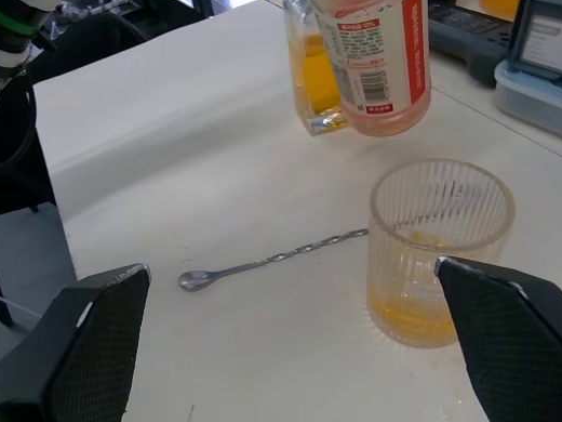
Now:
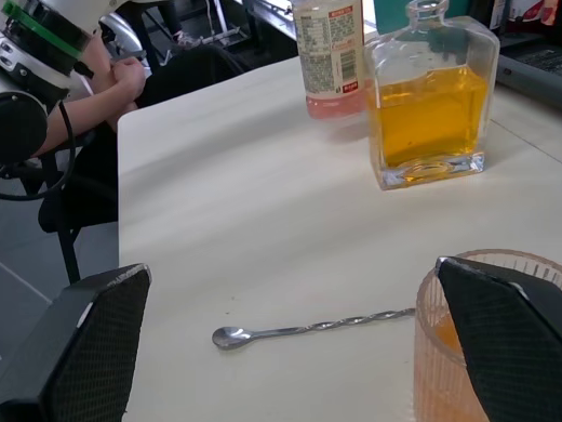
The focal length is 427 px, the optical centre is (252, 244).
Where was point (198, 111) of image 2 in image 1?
[116, 77]
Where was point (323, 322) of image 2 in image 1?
[278, 254]
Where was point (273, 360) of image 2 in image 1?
[240, 293]
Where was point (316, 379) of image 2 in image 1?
[281, 301]
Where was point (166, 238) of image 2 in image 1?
[110, 201]
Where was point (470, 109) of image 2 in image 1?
hidden
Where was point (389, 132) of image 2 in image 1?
[314, 80]
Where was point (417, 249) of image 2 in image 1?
[350, 182]
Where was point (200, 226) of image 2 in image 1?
[143, 186]
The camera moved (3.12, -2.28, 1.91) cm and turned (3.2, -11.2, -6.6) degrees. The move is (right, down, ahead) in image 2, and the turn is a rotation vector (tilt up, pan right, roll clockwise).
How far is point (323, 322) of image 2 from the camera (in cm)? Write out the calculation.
In image 1: (278, 254)
Lens distortion: small
With the camera's turn undone = (278, 254) rotated by (-3.2, 11.2, 6.6) degrees = (361, 287)
Shift in x = 361 - 323 = 38 px
Pixels from centre = 361 - 252 = 109 px
Depth = (focal length * move right - pixels from centre * move ahead) / shift = (427 * 3.12 - 109 * 1.91) / 38 = (1332.24 - 208.19) / 38 = 1124.05 / 38 = 29.6 cm
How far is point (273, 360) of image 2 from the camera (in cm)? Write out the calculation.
In image 1: (240, 293)
Lens distortion: small
With the camera's turn undone = (240, 293) rotated by (-3.2, 11.2, 6.6) degrees = (317, 321)
Shift in x = 317 - 273 = 44 px
Pixels from centre = 317 - 252 = 65 px
Depth = (focal length * move right - pixels from centre * move ahead) / shift = (427 * 3.12 - 65 * 1.91) / 44 = (1332.24 - 124.15) / 44 = 1208.09 / 44 = 27.5 cm
